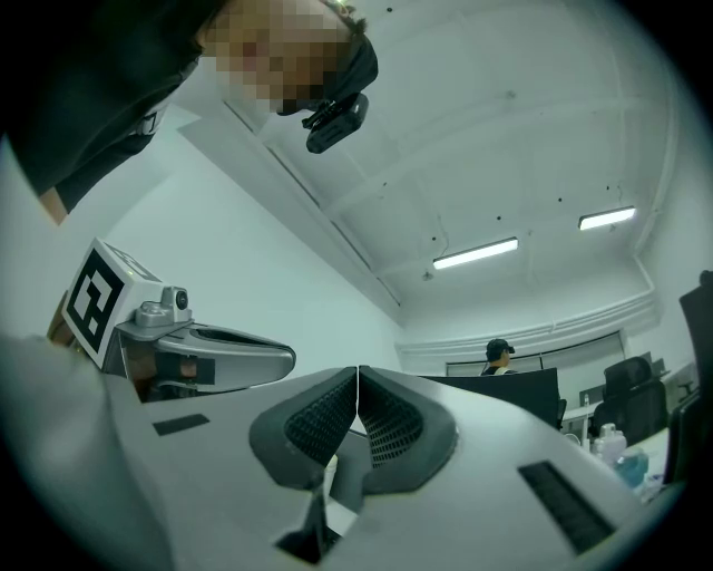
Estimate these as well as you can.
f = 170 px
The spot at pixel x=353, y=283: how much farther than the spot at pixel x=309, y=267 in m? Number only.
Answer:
0.85
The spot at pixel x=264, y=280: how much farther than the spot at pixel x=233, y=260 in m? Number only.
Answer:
0.19
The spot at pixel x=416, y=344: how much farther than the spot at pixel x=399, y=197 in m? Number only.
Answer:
0.72
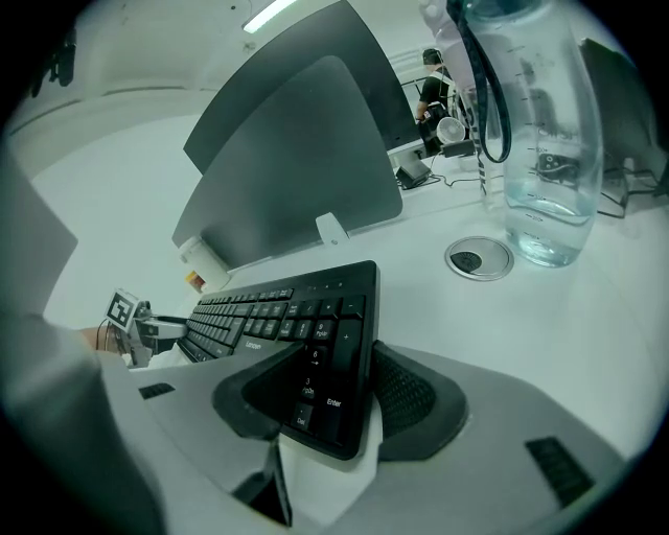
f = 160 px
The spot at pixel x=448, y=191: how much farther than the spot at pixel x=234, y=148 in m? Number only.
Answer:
0.06
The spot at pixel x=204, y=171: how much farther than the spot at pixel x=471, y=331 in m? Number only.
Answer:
0.30
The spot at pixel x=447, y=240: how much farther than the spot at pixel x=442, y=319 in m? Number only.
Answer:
0.06
